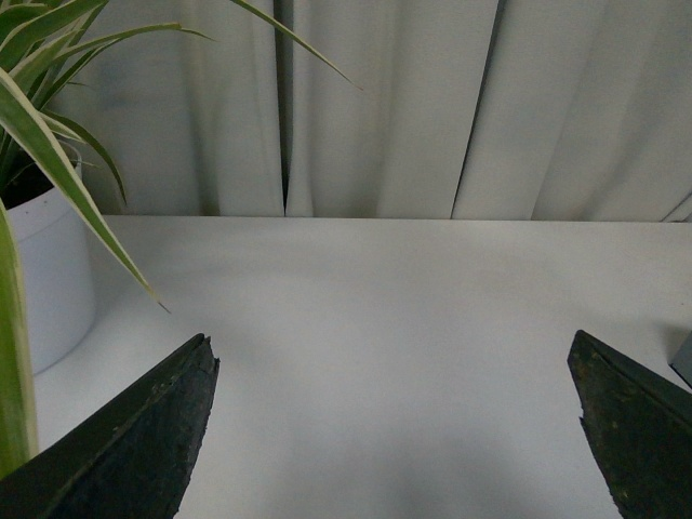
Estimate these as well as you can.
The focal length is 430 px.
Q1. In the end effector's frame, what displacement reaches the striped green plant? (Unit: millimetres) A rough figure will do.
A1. Left by 205mm, up by 33mm and forward by 211mm.

